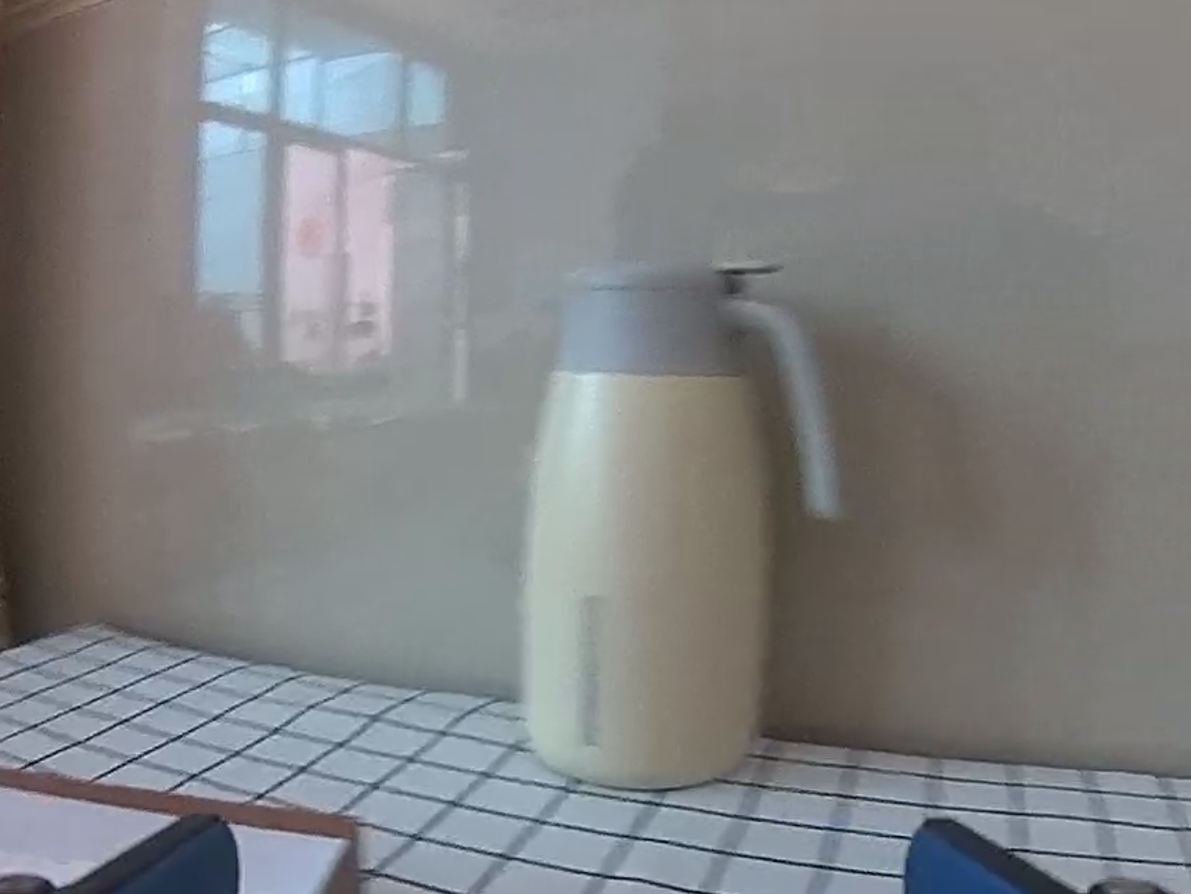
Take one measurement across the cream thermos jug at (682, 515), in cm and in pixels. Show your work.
Real size ≈ 26.5 cm
Endpoints: (663, 785), (700, 268)
Apparent size = √((700 - 663)² + (785 - 268)²) = 518 px
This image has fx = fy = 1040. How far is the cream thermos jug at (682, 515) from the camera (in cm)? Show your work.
Depth = focal length × real size / apparent size = 1040 × 26.5 / 518 = 53.2 cm
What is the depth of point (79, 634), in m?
0.78
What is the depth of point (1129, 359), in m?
0.51
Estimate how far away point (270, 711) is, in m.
0.63
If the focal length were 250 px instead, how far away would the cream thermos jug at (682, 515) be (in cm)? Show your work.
Depth = focal length × real size / apparent size = 250 × 26.5 / 518 = 12.8 cm
